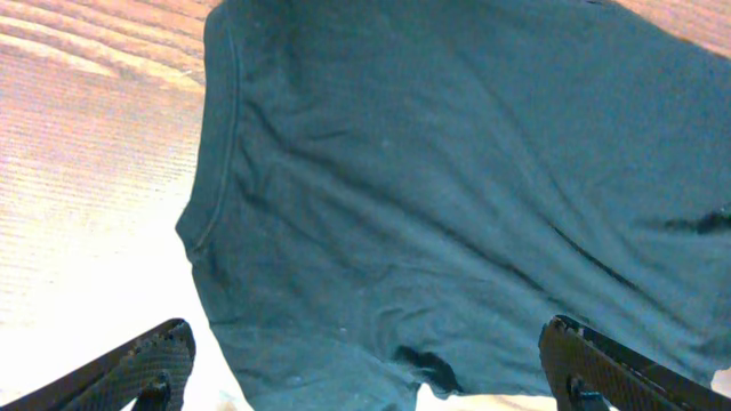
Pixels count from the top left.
To get my fingers lined up with the dark T-shirt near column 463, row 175, which way and how far do I move sideways? Report lengths in millimeters. Answer in a sentence. -> To line the gripper up with the dark T-shirt, it needs to move 76 millimetres to the right.
What distance is the dark T-shirt from the camera at? Report lengths in millimeters. Answer in a sentence. -> The depth at the dark T-shirt is 296 millimetres.
